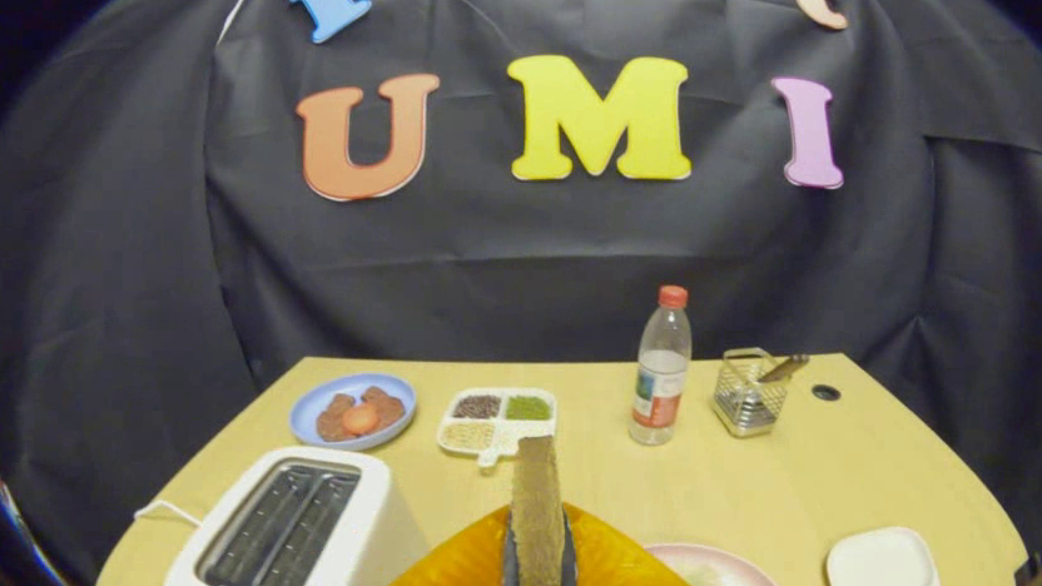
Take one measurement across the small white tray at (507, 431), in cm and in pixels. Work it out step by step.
Physical size ≈ 16.2 cm
Edges: (438, 427), (555, 427)
Size in pixels = 555 − 438 = 117 px
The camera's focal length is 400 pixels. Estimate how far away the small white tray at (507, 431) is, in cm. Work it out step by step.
Distance = focal length × physical size ÷ size in pixels = 400 × 16.2 ÷ 117 = 55.4 cm
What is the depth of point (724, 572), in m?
0.280
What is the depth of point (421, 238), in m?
0.772
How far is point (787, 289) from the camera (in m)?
0.831
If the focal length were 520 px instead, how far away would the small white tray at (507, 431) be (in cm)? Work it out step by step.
Distance = focal length × physical size ÷ size in pixels = 520 × 16.2 ÷ 117 = 72.0 cm
